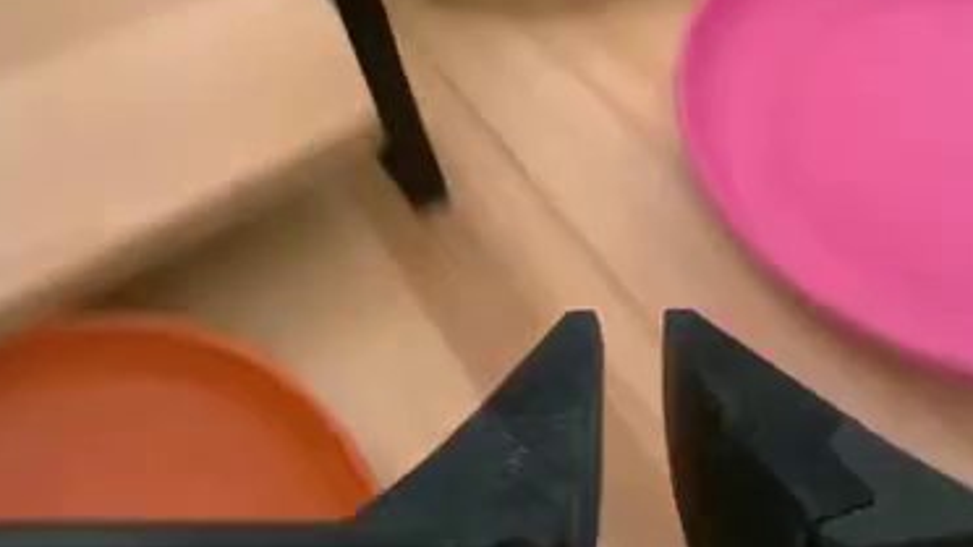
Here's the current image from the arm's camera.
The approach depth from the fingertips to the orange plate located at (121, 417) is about 9.7 cm.
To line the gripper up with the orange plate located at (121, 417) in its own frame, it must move 8.2 cm down.
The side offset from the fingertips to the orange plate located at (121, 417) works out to 13.0 cm left.
